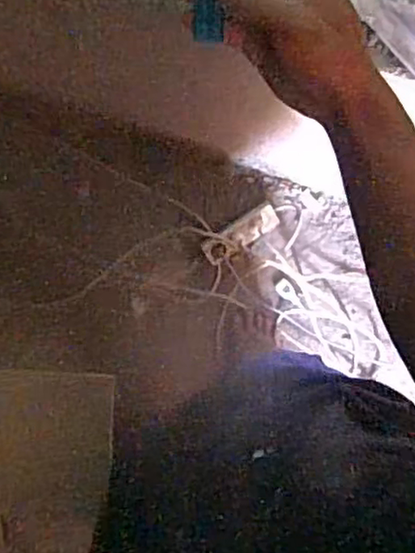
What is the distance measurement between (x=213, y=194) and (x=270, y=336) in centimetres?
35.6

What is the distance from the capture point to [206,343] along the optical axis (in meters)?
1.53

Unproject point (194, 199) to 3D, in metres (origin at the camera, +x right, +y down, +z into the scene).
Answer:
(-0.030, -0.180, 1.491)

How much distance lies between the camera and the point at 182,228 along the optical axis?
149.6 cm

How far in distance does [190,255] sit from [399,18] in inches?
37.98

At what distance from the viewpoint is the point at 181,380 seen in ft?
5.03

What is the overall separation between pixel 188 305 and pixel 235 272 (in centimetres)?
14.1

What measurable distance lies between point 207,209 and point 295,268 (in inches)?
9.76

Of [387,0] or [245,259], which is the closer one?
[387,0]

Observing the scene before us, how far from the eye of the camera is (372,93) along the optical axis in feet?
1.40

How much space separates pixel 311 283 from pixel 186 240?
1.007 feet

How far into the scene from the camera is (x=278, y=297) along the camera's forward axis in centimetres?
149.2

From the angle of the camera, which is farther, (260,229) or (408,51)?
(260,229)

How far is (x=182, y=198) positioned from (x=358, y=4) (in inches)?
36.48

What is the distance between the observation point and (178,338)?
5.033ft

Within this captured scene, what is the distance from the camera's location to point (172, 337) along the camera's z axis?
153.4cm

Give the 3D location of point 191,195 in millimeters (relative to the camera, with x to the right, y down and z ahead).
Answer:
(-36, -190, 1489)

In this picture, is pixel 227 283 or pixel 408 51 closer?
pixel 408 51

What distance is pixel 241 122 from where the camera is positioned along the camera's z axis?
4.705 ft

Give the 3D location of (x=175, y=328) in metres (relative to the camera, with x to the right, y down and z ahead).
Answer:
(-0.074, 0.122, 1.533)

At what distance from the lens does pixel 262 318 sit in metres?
1.50
